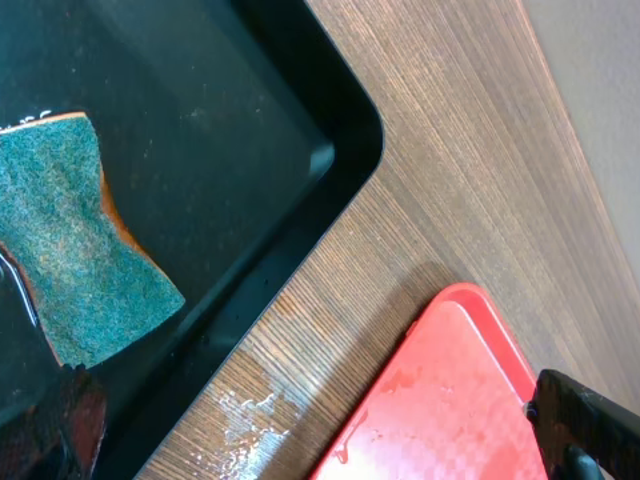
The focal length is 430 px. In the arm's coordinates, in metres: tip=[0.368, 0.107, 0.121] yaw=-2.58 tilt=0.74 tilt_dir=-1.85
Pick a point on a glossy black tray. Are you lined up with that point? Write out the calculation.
Glossy black tray: at (214, 86)
Going straight down, the gripper lands at: (175, 322)
Offset right in the picture ≈ 0.025 m
Offset up in the picture ≈ 0.113 m
Picture right, in the arm's axes = (cos(yaw), sin(yaw)) = (cos(-2.58), sin(-2.58)) = (-0.846, -0.533)
Picture up, in the arm's axes = (-sin(yaw), cos(yaw)) = (0.533, -0.846)
Move = offset right × picture right + offset up × picture up = 0.025 × (-0.846, -0.533) + 0.113 × (0.533, -0.846) = (0.039, -0.109) m
New position = tip + move = (0.368, 0.107) + (0.039, -0.109) = (0.407, -0.002) m
Distance to move = √(0.039² + (-0.109)²) = 0.116 m
Lined up (within 0.02 m)? 0.116 ≥ 0.02, so no
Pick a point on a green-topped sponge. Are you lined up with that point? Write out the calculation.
Green-topped sponge: at (20, 179)
Going straight down, the gripper lands at: (175, 322)
Offset right in the picture ≈ -0.055 m
Offset up in the picture ≈ 0.055 m
Picture right, in the arm's axes = (cos(yaw), sin(yaw)) = (cos(-2.58), sin(-2.58)) = (-0.846, -0.533)
Picture up, in the arm's axes = (-sin(yaw), cos(yaw)) = (0.533, -0.846)
Move = offset right × picture right + offset up × picture up = -0.055 × (-0.846, -0.533) + 0.055 × (0.533, -0.846) = (0.076, -0.017) m
New position = tip + move = (0.368, 0.107) + (0.076, -0.017) = (0.444, 0.090) m
Distance to move = √(0.076² + (-0.017)²) = 0.078 m
Lined up (within 0.02 m)? 0.078 ≥ 0.02, so no
